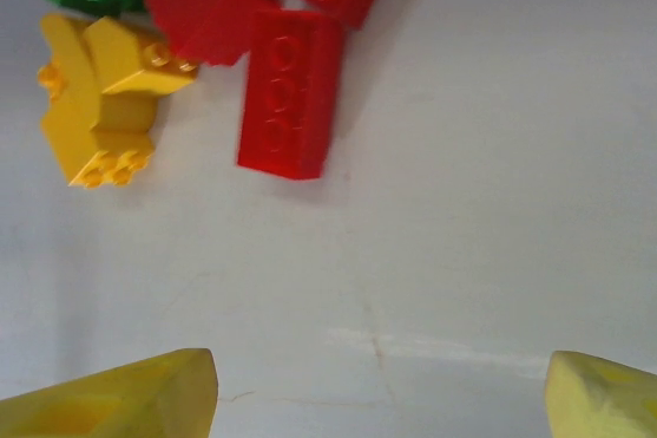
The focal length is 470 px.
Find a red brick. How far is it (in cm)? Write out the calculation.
Pixel: (289, 89)
Endpoints: (282, 176), (302, 10)
Apparent size = √((302 − 282)² + (176 − 10)²) = 167 px
Actual size ≈ 6.3 cm
Depth = focal length × actual size ÷ apparent size = 470 × 6.3 ÷ 167 = 17.7 cm
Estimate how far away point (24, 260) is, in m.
0.31
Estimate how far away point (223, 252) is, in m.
0.23
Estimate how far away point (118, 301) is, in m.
0.27
